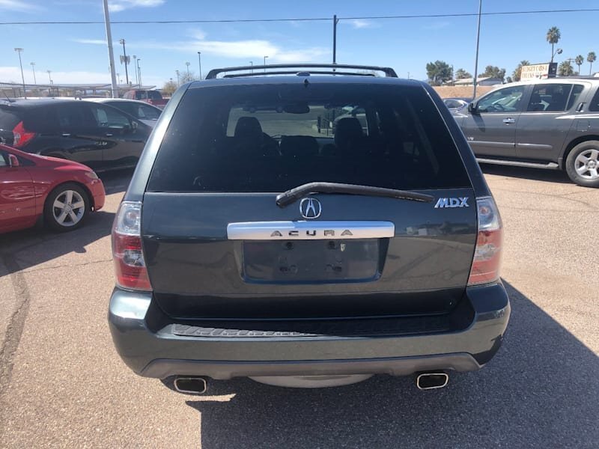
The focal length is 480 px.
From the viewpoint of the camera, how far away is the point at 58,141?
8805 millimetres

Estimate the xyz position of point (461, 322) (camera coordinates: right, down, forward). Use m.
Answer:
(0.74, 0.45, 2.18)

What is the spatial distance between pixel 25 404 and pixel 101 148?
7605 millimetres

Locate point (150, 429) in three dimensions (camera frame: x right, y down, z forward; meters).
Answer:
(-0.79, 1.09, 2.55)

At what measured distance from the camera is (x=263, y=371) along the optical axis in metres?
2.12

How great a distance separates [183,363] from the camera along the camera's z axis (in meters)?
2.12

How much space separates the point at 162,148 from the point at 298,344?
114 centimetres

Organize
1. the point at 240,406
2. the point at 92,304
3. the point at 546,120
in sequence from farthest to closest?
the point at 546,120 → the point at 92,304 → the point at 240,406

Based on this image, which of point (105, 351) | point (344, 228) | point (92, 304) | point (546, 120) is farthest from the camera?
point (546, 120)

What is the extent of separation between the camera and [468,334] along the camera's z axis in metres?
2.14

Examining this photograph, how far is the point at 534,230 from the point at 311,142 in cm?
463

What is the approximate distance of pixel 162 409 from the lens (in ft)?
8.92

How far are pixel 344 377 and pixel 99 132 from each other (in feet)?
28.5

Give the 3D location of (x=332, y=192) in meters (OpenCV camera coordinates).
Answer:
(0.15, -0.14, 2.14)

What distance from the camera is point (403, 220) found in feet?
7.04

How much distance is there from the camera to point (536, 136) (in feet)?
29.7

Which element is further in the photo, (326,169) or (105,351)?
(105,351)

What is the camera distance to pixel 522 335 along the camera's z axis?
3461mm

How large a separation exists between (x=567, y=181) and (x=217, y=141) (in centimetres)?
886

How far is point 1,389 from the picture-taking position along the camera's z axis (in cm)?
291

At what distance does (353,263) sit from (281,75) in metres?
1.33

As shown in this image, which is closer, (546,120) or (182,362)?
(182,362)

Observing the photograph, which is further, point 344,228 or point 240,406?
point 240,406
